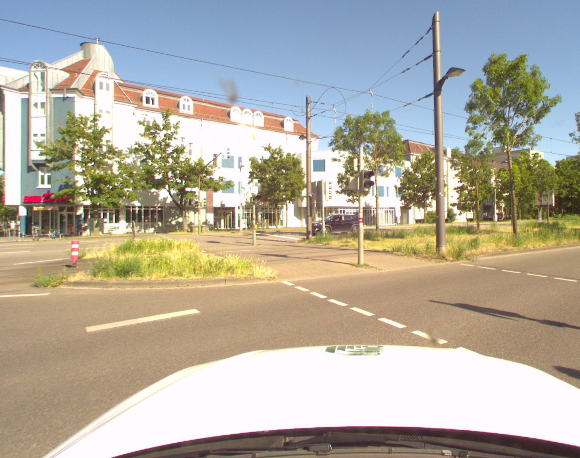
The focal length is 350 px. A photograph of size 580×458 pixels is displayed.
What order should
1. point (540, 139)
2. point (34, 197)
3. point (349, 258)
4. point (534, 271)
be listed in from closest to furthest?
point (534, 271) → point (349, 258) → point (540, 139) → point (34, 197)

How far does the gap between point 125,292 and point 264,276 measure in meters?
2.83

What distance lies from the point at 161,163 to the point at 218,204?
807 centimetres

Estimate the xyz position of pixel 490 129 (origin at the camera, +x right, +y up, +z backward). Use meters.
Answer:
(8.30, 4.06, -13.29)

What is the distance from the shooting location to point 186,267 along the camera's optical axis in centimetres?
886

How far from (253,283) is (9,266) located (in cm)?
949

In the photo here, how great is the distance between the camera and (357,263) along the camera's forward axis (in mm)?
10428

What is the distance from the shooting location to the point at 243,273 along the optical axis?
8.75 m

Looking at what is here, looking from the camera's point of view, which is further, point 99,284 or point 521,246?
point 521,246

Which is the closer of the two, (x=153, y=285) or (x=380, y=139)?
(x=153, y=285)

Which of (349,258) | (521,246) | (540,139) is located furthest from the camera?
(540,139)

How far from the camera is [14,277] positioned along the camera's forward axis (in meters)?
10.5

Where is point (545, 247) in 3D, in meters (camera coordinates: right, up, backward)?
(10.39, -0.77, -12.90)

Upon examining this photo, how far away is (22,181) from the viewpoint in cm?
3844

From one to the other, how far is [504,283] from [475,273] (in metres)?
1.28

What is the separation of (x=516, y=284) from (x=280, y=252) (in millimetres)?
9220

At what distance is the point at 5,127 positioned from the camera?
3767 centimetres

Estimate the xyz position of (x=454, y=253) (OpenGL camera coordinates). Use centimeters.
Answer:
(543, -80, -1091)

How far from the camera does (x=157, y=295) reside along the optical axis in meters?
7.31

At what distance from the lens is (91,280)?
8.63m

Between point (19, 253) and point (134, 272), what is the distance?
1206 centimetres

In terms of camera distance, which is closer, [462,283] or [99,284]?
[462,283]

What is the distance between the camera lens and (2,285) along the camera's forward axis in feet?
29.8
